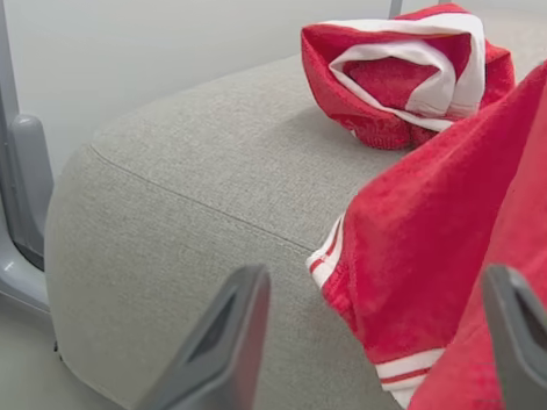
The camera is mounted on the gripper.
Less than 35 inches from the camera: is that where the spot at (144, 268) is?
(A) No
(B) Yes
B
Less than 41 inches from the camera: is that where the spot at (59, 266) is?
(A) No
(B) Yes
B
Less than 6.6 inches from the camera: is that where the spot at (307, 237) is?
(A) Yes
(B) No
B
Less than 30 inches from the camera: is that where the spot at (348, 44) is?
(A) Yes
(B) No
A
